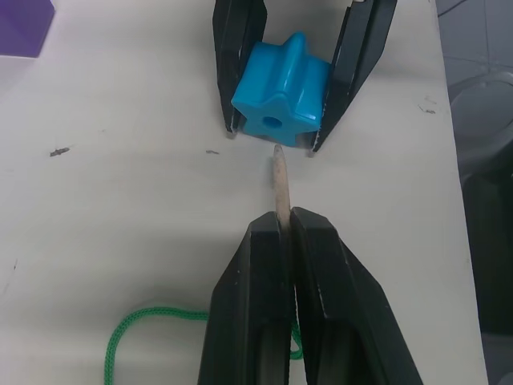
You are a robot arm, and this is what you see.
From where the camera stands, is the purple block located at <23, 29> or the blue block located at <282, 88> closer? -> the blue block
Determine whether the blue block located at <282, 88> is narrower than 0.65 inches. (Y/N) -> N
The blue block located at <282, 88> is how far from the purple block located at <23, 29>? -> approx. 4.5 inches
